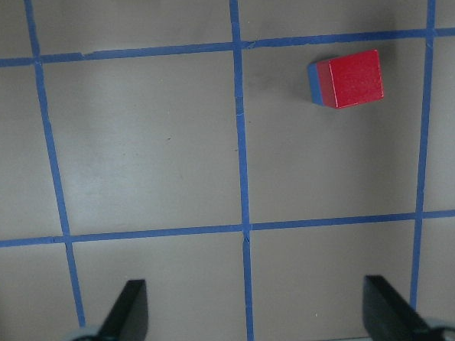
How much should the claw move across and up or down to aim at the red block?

4.3 inches to the right, 4.6 inches up.

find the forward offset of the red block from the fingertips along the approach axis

Approx. 8.1 inches.

